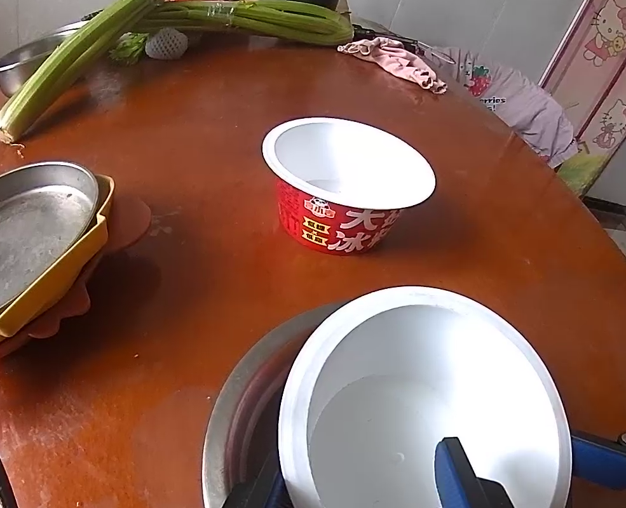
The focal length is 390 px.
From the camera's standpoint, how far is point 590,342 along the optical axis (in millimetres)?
240

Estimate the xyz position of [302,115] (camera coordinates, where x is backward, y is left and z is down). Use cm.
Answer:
(-39.9, 1.4, -14.9)

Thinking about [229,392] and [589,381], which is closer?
[229,392]

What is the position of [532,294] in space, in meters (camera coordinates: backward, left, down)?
(-0.263, -0.165, 0.025)

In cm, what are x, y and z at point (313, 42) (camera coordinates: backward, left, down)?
(-61.6, 1.2, -37.6)

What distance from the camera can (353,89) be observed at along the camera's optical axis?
0.490 meters

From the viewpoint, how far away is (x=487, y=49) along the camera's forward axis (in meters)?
1.265

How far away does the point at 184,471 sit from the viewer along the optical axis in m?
0.142

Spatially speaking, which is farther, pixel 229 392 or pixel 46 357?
pixel 46 357

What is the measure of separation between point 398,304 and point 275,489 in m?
0.075

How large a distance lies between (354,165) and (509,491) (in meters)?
0.236

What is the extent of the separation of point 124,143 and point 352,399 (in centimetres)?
30.2

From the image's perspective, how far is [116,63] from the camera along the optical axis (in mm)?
480

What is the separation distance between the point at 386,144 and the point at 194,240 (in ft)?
0.479

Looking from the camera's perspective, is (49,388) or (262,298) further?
(262,298)

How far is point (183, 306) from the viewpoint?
0.669ft

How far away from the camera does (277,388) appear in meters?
0.137

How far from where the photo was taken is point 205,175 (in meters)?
0.293

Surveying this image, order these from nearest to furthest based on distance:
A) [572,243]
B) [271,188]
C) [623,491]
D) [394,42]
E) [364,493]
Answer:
[364,493], [623,491], [271,188], [572,243], [394,42]

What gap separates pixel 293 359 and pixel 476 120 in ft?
1.664

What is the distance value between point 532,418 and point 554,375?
0.114 meters

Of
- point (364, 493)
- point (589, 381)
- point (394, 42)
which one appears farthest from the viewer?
point (394, 42)

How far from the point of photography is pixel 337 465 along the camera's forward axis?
133mm
